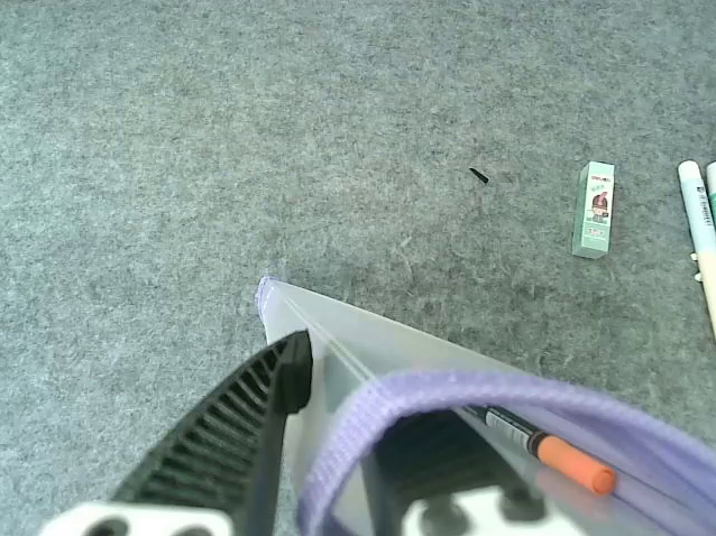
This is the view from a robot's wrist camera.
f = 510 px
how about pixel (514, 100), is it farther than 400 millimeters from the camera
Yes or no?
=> No
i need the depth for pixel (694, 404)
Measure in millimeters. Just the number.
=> 289
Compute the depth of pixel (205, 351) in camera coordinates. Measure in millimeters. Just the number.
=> 267
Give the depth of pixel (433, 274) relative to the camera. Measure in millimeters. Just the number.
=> 277
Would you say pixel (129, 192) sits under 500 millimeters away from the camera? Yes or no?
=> Yes
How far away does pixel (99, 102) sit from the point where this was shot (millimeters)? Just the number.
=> 268
